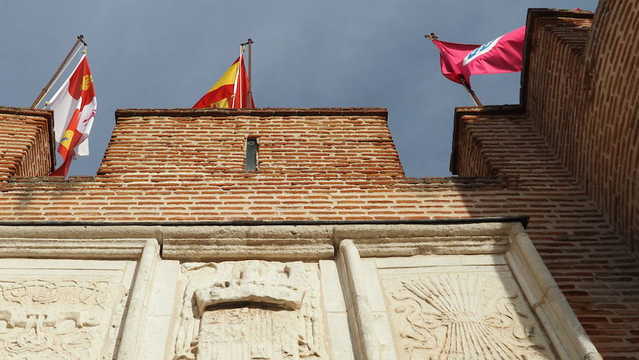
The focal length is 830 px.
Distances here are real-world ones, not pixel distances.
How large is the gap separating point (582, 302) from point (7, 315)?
11.4 feet

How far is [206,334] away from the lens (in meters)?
4.62

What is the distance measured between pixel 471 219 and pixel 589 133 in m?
1.50

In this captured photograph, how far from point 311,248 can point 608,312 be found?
74.0 inches

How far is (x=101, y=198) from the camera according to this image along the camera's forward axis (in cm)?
637

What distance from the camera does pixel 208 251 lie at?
17.9 ft

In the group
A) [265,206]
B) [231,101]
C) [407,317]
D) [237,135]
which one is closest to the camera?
[407,317]

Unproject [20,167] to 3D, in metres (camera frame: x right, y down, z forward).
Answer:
(-2.67, -0.11, 7.34)

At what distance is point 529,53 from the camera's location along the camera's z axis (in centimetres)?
814

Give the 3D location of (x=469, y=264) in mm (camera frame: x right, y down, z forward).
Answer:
(962, 543, 5404)

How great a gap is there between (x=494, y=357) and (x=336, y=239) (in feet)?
4.63

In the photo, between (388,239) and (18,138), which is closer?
(388,239)

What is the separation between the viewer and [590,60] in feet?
21.4

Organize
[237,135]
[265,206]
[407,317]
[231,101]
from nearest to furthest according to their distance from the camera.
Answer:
1. [407,317]
2. [265,206]
3. [237,135]
4. [231,101]

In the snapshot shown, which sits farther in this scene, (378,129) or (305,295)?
(378,129)

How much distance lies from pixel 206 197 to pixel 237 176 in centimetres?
41

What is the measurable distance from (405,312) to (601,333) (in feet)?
3.81

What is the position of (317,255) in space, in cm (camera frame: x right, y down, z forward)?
(-1, 50, 549)

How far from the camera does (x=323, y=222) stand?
561cm

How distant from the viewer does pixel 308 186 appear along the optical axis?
6.61 meters

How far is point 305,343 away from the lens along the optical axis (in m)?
4.60

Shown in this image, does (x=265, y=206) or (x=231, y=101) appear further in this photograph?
(x=231, y=101)

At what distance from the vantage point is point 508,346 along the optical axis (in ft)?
15.3
